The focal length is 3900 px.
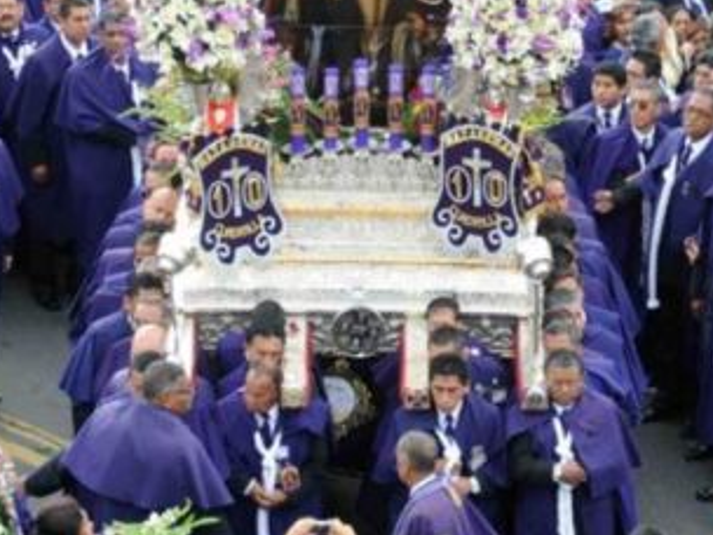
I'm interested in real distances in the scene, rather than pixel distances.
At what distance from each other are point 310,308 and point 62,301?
455cm

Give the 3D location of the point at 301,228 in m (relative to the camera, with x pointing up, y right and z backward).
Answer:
(0.21, -0.30, -21.44)

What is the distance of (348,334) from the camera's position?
20715 millimetres

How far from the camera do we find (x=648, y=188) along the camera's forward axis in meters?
23.2

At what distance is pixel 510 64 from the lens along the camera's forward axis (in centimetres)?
2141

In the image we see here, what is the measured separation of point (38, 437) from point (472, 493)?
3937 mm

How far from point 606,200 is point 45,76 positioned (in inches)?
147

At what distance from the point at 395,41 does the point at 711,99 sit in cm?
202

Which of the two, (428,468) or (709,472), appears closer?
(428,468)

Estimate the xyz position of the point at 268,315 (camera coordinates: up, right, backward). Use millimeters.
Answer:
(-245, -449, -19920)

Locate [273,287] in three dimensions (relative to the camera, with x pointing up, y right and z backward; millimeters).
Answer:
(-106, -443, -20763)

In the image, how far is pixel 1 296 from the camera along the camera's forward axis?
25.1 m

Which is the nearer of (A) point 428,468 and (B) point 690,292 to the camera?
(A) point 428,468

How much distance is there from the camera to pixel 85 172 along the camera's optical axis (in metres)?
24.5

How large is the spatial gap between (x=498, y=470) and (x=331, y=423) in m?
1.01

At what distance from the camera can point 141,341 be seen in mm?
19587

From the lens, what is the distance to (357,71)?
2193cm

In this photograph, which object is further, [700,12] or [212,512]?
[700,12]

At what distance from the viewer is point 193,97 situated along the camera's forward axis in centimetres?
2196

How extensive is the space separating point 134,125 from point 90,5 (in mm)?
1099

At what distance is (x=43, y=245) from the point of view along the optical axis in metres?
24.9
